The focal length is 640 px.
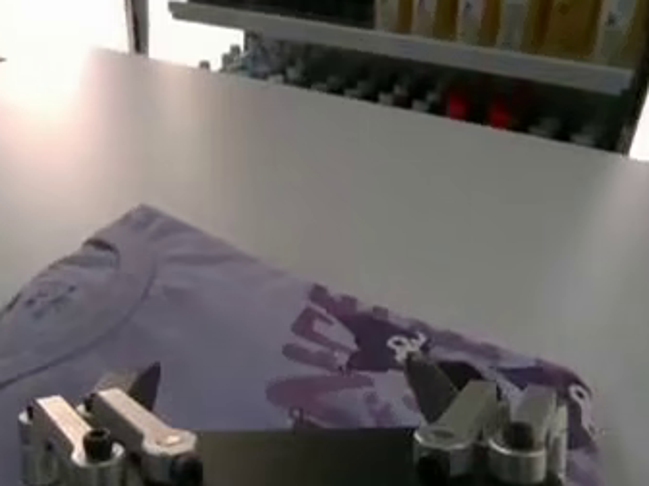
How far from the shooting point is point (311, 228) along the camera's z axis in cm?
42.6

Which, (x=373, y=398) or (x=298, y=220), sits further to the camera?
(x=298, y=220)

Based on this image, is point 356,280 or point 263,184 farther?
point 263,184

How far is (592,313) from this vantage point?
36.1cm

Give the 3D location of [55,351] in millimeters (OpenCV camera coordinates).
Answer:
(-115, 46, 263)

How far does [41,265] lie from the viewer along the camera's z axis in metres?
0.380

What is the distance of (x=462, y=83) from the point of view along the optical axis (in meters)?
1.236

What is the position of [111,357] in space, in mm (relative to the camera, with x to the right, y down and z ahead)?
(-92, 49, 268)

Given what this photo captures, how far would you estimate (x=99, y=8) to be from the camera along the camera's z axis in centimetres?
228.7

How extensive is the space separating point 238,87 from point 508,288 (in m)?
0.381

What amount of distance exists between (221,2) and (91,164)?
881 millimetres

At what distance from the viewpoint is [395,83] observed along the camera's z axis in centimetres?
134.8

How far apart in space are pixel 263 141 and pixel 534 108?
835 millimetres

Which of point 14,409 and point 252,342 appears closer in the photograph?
point 14,409

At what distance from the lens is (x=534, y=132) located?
3.800ft

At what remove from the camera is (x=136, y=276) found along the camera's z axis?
31.5 cm

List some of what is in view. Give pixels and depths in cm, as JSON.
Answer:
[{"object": "shirt", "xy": [228, 355], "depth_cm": 28.3}]

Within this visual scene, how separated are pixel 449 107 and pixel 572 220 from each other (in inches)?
29.52
